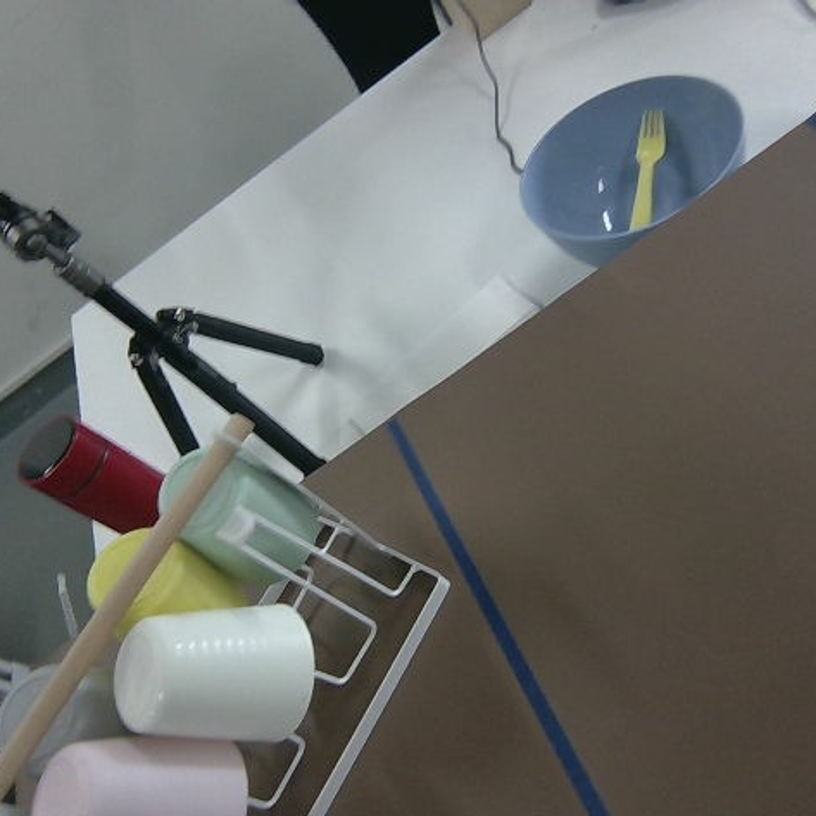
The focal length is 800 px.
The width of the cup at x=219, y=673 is 2.5 inches.
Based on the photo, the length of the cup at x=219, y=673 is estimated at 4.0 inches.
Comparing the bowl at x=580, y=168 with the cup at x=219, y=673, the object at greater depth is the bowl.
